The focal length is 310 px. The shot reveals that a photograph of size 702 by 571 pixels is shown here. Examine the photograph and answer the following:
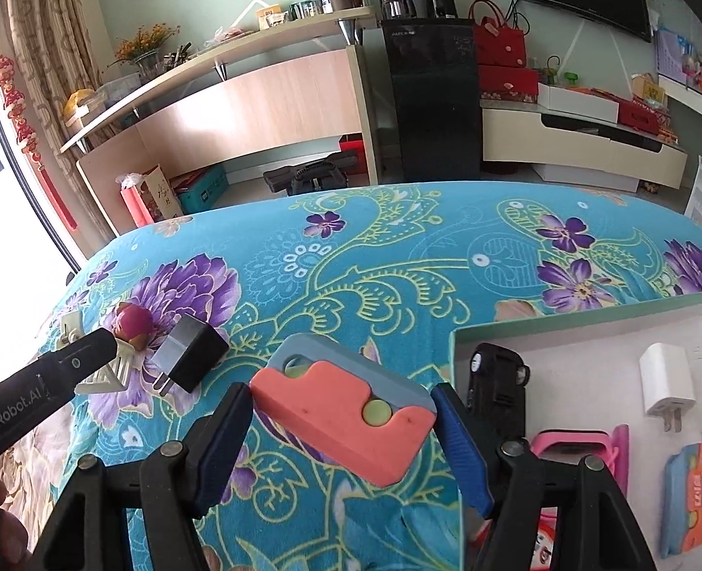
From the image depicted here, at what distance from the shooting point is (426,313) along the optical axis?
217 millimetres

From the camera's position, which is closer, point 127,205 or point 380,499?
point 380,499

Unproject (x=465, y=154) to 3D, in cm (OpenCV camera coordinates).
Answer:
(45.3, -52.3, 108.7)

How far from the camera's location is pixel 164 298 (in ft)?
0.939

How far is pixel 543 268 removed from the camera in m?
0.225

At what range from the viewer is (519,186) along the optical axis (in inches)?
12.30

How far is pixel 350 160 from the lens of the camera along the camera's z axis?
48.42 inches

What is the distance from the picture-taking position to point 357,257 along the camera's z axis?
269 mm

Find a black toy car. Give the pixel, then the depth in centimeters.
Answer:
[496,389], 13.7 centimeters

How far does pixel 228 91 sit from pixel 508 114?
3.869ft

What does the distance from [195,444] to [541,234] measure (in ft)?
1.002

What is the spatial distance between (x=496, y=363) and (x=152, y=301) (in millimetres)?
329

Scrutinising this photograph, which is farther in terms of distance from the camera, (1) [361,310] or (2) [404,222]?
(2) [404,222]

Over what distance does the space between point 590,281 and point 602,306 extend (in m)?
0.027

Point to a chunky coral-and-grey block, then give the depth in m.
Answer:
(339, 408), 0.102 m

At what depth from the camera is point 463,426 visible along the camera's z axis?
0.266 feet

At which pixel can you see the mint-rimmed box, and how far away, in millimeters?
(586, 313), 157 millimeters

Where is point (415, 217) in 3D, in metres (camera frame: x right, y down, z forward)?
(0.064, -0.068, 0.295)

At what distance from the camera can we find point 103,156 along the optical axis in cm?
100.5

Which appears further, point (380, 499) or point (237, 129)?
point (237, 129)
